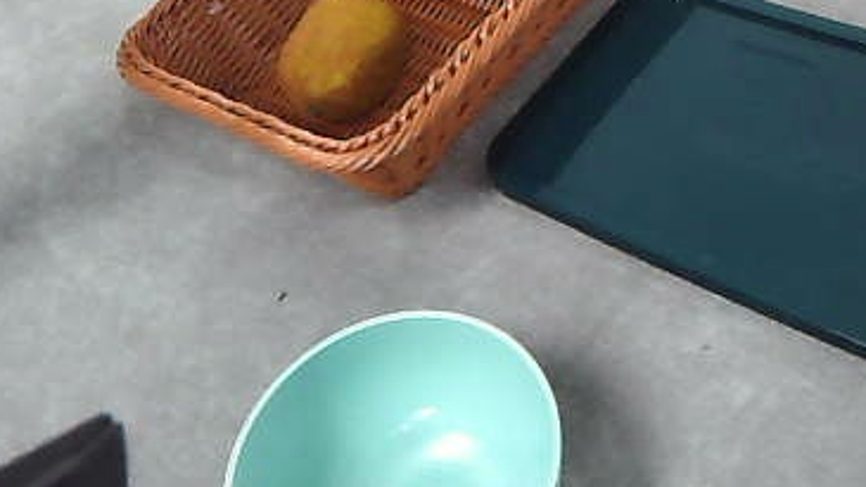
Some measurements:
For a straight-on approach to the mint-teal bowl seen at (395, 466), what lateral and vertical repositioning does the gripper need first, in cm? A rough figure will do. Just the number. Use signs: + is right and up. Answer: [-5, -18]
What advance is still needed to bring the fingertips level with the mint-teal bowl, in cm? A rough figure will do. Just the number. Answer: 25
